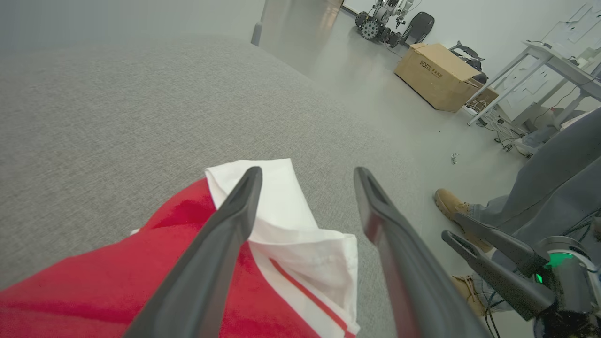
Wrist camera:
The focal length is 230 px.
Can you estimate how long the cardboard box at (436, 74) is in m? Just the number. 0.72
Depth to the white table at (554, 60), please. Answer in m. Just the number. 1.83
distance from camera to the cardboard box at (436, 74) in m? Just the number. 1.93
